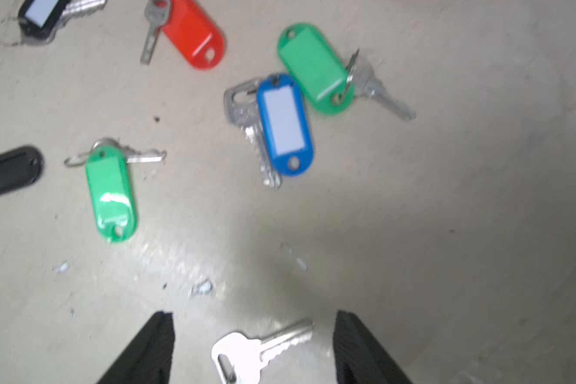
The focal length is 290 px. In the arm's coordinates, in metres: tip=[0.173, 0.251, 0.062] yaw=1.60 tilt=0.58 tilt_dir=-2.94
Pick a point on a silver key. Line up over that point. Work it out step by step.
Silver key: at (246, 355)
Going straight down, the gripper lands at: (265, 284)
Offset right in the picture ≈ -0.009 m
Offset up in the picture ≈ -0.033 m
Picture right, in the arm's axes = (cos(yaw), sin(yaw)) = (cos(1.60), sin(1.60)) = (-0.029, 1.000)
Picture up, in the arm's axes = (-sin(yaw), cos(yaw)) = (-1.000, -0.029)
Move = offset right × picture right + offset up × picture up = -0.009 × (-0.029, 1.000) + (-0.033) × (-1.000, -0.029) = (0.033, -0.008) m
Target = tip + move = (0.173, 0.251) + (0.033, -0.008) = (0.206, 0.243) m
Length of the move = √(0.033² + (-0.008)²) = 0.034 m
Lined up to begin with (within 0.02 m)? 0.034 ≥ 0.02, so no
